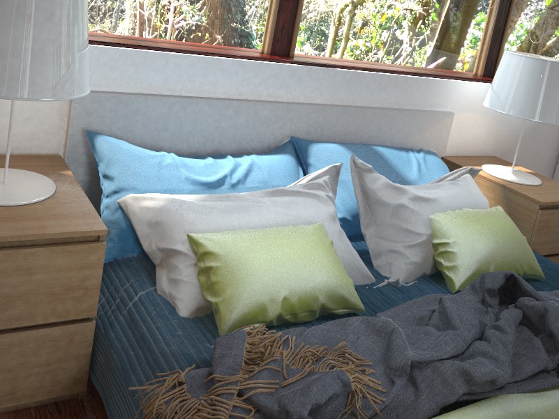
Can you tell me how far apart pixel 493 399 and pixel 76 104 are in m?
1.52

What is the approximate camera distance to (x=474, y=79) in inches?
122

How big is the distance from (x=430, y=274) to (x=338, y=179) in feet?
1.65

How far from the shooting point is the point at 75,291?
1665 mm

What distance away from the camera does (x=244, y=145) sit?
2.46 m

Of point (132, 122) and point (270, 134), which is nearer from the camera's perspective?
point (132, 122)

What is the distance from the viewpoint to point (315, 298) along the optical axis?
1786 millimetres

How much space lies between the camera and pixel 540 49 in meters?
3.46

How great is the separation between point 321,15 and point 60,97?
141 centimetres

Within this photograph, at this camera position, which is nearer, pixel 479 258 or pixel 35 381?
pixel 35 381

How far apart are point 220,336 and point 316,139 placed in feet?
3.90

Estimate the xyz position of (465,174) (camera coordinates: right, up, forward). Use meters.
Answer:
(0.81, 0.15, 2.69)

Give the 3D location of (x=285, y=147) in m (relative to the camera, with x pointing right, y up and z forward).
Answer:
(0.03, 0.25, 2.49)

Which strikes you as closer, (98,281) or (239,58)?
(98,281)

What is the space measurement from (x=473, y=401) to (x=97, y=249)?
103cm

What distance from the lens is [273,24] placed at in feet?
8.14

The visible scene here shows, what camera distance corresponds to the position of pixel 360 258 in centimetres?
213

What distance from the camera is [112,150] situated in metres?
2.01

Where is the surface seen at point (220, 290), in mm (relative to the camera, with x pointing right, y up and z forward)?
(-157, -211, 1702)

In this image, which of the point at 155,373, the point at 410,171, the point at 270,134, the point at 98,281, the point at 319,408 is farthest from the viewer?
the point at 410,171

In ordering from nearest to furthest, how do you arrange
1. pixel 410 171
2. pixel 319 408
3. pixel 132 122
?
pixel 319 408 < pixel 132 122 < pixel 410 171

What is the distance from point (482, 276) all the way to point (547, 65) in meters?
1.26

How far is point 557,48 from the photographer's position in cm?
353
